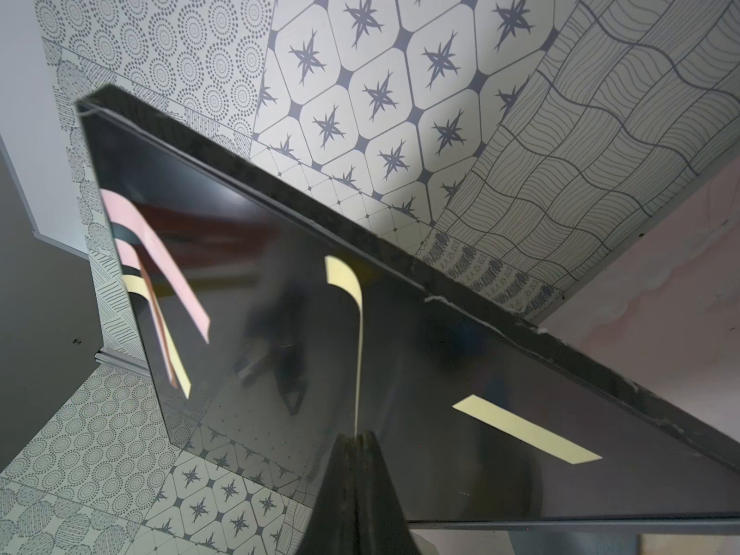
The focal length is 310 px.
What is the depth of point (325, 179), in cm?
52.9
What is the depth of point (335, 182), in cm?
52.9
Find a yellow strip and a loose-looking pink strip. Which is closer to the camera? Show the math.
Yellow strip: pixel (474, 405), depth ~ 16.0 cm
Loose-looking pink strip: pixel (123, 212), depth ~ 13.6 cm
Depths: 13.6 < 16.0
Answer: loose-looking pink strip
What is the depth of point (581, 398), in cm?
13.3
